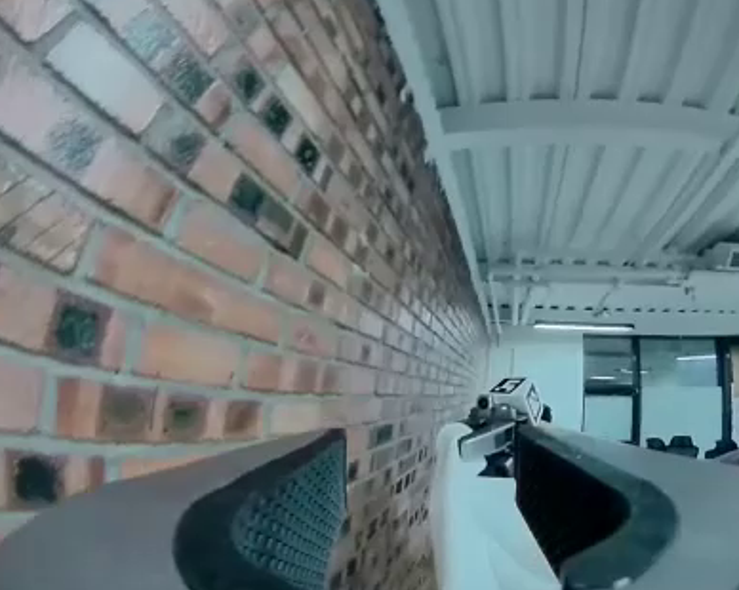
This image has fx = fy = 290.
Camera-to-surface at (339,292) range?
50.8cm
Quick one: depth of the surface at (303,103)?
38.3cm
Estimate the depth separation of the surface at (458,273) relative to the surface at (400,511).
73.3cm
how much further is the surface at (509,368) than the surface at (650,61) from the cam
313.5cm
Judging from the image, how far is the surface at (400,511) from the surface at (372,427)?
40.8cm
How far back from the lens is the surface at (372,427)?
62.4cm
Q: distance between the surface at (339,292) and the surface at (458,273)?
113.6cm
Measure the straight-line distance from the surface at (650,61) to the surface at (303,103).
137.8cm
